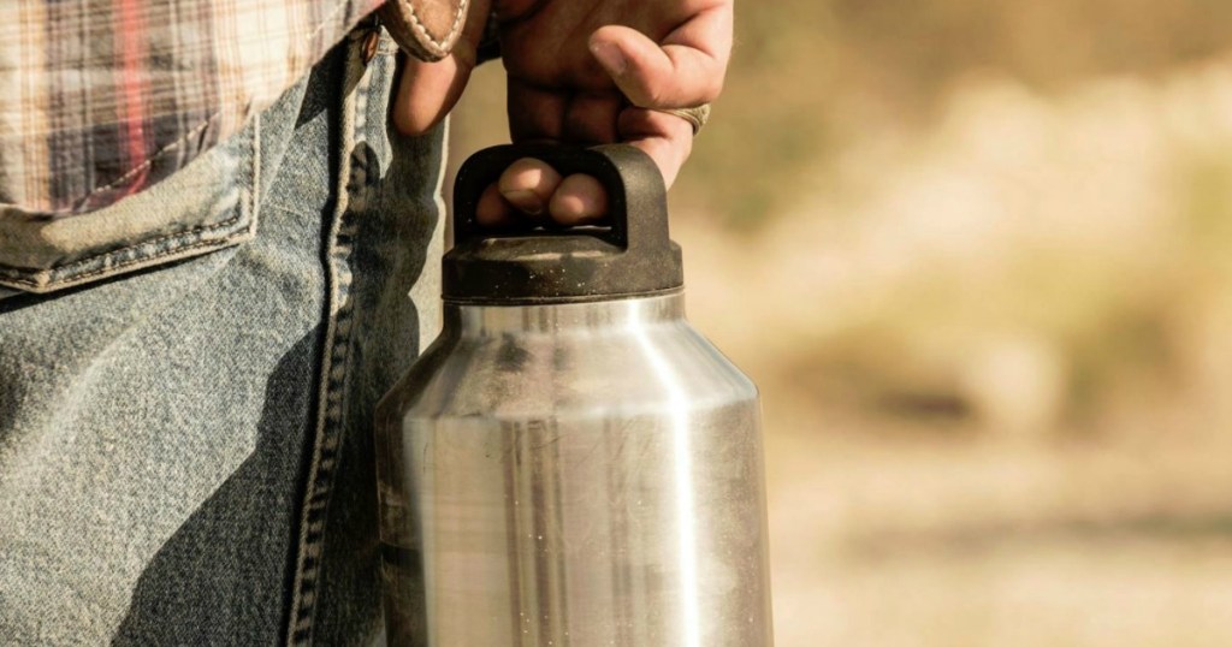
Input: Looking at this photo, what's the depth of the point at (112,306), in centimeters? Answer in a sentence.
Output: Along the camera's viewing axis, the point at (112,306) is 70.7 centimetres out.
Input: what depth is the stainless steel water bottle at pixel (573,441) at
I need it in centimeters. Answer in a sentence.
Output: The stainless steel water bottle at pixel (573,441) sits 70.0 centimetres from the camera.
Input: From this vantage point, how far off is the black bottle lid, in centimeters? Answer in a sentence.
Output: Relative to the camera, the black bottle lid sits at a depth of 71.9 centimetres.
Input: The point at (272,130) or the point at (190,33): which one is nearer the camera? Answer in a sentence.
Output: Weighing the point at (272,130) against the point at (190,33) for camera distance, the nearer is the point at (190,33).
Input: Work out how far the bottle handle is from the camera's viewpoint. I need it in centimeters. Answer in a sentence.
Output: Measured from the camera, the bottle handle is 74.1 centimetres away.
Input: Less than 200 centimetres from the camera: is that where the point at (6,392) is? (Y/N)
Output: Y
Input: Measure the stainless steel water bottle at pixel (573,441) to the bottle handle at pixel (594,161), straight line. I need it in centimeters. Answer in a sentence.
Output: The segment joining the stainless steel water bottle at pixel (573,441) and the bottle handle at pixel (594,161) has a length of 10.2 centimetres.
